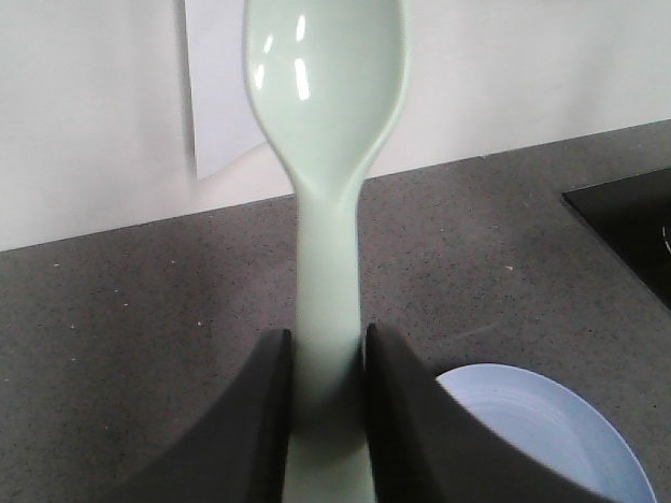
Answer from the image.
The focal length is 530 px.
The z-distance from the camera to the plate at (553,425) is 0.50m.
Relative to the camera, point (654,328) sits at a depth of 0.60m.
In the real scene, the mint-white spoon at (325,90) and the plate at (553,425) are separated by 0.46m, point to point.
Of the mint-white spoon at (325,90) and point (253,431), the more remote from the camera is the mint-white spoon at (325,90).
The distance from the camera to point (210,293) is 0.55m.
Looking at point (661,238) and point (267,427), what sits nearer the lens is point (267,427).
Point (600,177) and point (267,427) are 0.79m apart.
